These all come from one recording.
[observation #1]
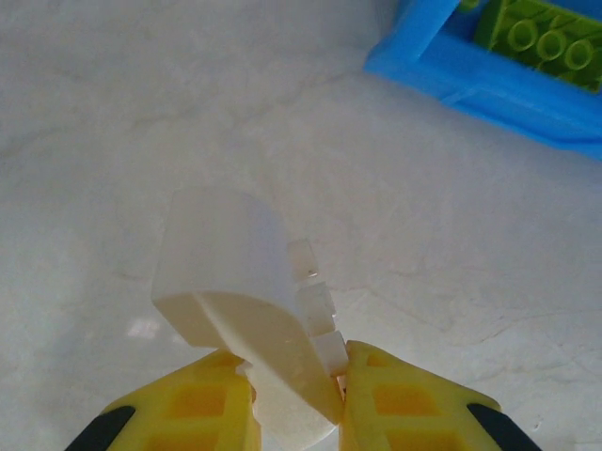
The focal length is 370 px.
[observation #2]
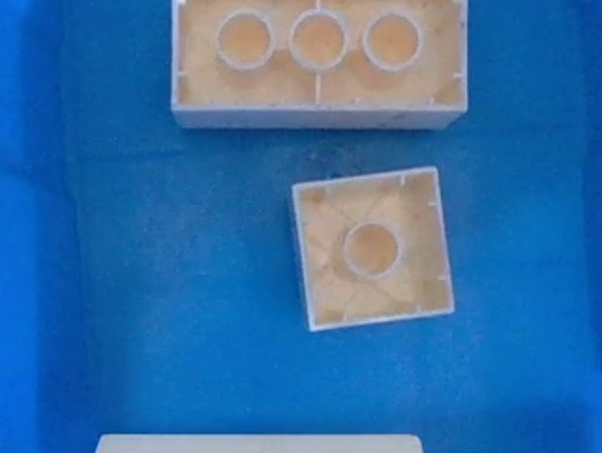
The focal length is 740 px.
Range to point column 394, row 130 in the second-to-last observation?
200 mm
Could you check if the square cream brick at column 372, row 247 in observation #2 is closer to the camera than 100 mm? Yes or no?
no
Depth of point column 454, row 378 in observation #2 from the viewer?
182 mm
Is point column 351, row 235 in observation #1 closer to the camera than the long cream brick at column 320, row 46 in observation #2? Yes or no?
no
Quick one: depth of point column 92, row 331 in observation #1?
200 mm
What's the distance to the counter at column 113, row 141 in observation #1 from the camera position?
184 mm
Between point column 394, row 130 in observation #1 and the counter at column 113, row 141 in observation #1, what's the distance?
146 mm
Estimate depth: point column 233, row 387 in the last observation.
178 mm
